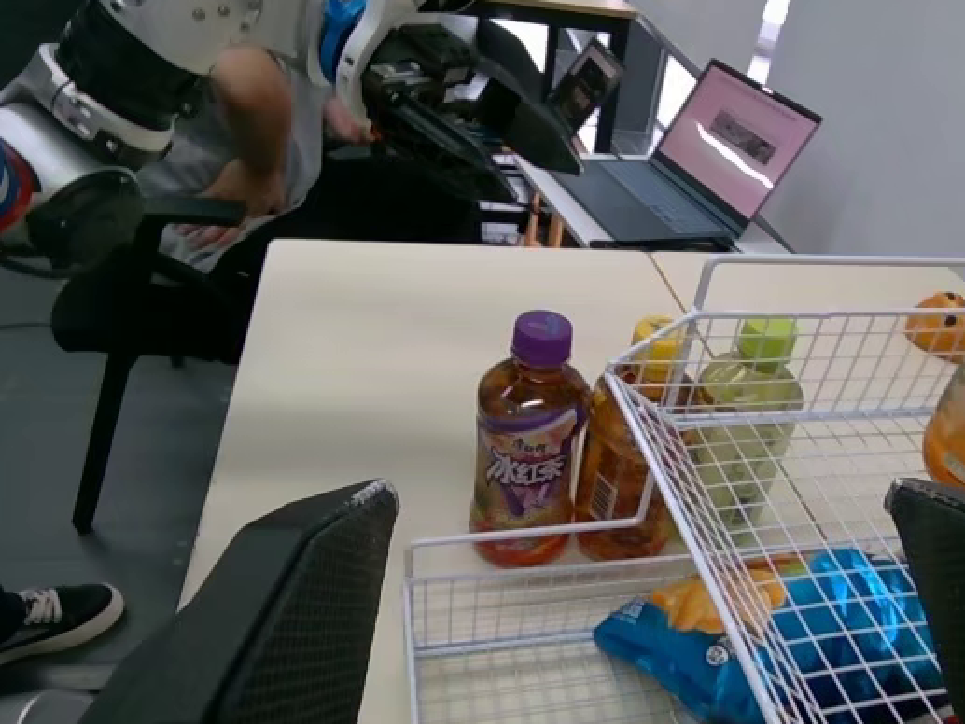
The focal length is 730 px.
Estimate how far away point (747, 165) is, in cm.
115.5
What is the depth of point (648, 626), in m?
0.342
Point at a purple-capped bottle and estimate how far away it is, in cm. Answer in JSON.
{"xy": [534, 398], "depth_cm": 36.0}
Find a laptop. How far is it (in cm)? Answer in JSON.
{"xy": [736, 137], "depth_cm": 118.0}
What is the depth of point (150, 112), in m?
0.369
